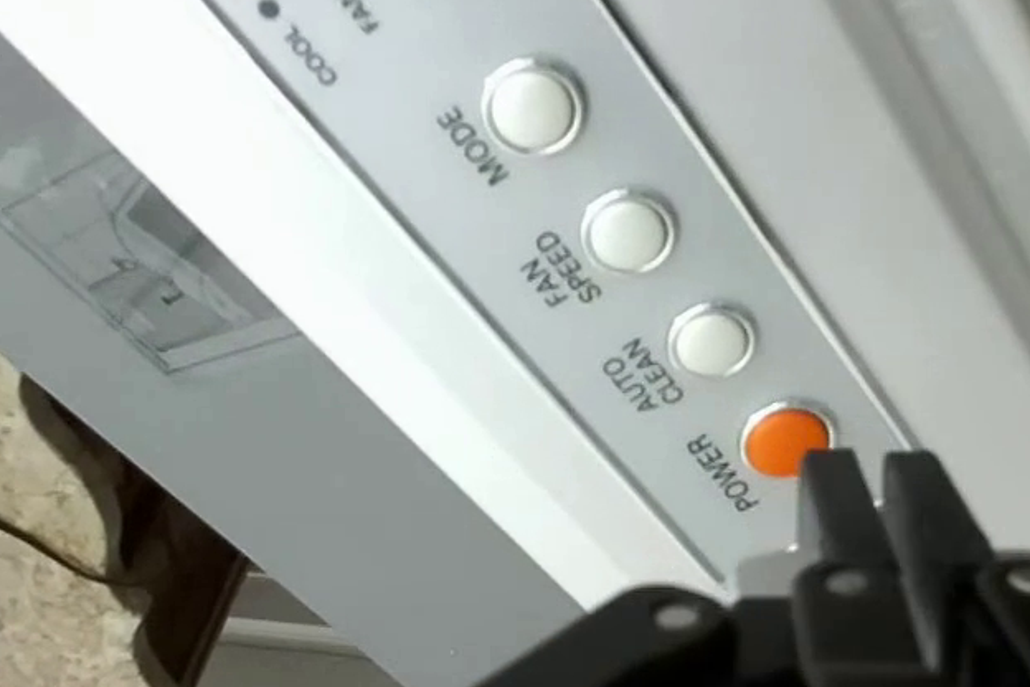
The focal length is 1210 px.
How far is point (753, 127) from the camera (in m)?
0.184
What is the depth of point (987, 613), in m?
0.126
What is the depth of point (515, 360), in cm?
20.5
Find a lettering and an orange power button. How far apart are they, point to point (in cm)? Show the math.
Lettering: pixel (461, 131), depth ≈ 18.1 cm
Orange power button: pixel (770, 436), depth ≈ 21.7 cm
Difference in the image plane ≈ 6.9 cm
Depth difference = 21.7 − 18.1 = 3.6 cm
Total distance = √(difference in the image plane² + depth difference²) = √(6.9² + 3.6²) = 7.8 cm
